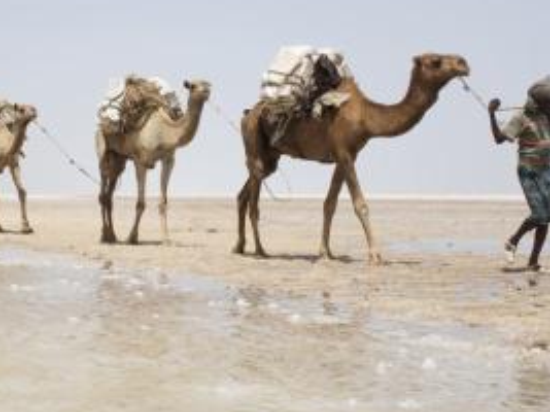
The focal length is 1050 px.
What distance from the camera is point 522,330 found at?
8650mm

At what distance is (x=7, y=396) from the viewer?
560cm

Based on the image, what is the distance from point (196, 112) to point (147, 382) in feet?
38.4

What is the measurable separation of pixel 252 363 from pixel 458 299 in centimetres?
432

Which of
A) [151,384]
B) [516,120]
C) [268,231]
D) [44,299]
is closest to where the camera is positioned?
[151,384]

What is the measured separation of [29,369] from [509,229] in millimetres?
21313

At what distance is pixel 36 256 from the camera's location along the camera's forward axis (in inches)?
623

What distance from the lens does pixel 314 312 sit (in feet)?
31.6

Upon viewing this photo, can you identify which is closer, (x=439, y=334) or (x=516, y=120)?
(x=439, y=334)

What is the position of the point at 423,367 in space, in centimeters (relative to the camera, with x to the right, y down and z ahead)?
(94, 103, 690)

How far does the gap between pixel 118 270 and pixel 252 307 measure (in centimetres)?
410

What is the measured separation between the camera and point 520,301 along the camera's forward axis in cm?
1054

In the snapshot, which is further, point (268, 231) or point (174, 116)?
point (268, 231)

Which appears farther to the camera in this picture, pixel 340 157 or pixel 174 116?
pixel 174 116

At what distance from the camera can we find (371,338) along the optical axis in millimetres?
8104

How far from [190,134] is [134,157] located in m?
1.16

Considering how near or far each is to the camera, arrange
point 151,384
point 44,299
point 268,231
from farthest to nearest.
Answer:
point 268,231 → point 44,299 → point 151,384

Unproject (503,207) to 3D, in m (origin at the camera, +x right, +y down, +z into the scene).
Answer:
(9.83, 0.02, 46.95)

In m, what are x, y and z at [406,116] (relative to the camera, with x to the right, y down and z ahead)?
(1.73, -1.19, 14.16)

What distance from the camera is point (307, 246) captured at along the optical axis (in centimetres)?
1924

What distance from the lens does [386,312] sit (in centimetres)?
978

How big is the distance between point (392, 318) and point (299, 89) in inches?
242

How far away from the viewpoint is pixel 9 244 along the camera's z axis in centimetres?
1862
